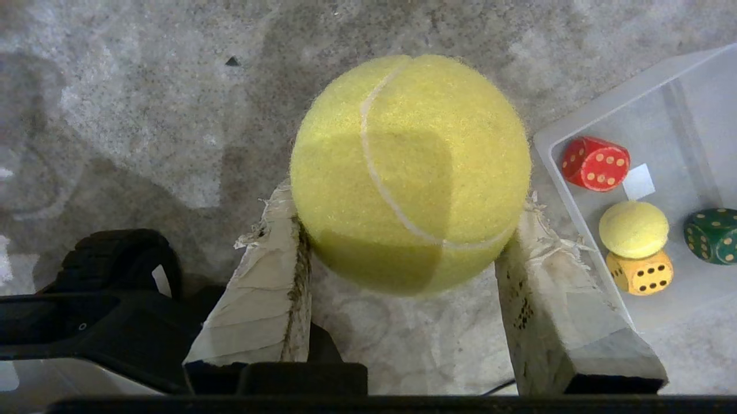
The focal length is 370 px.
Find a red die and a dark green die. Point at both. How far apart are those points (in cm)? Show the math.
Red die: at (596, 164), depth ≈ 38.0 cm
Dark green die: at (713, 235), depth ≈ 40.1 cm
Difference in the image plane ≈ 16.2 cm
Depth difference = 40.1 − 38.0 = 2.1 cm
Total distance = √(difference in the image plane² + depth difference²) = √(16.2² + 2.1²) = 16.3 cm
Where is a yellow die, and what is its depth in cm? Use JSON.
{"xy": [641, 272], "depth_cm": 40.8}
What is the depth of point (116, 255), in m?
0.403
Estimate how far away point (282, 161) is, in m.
0.440
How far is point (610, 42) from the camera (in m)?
0.381
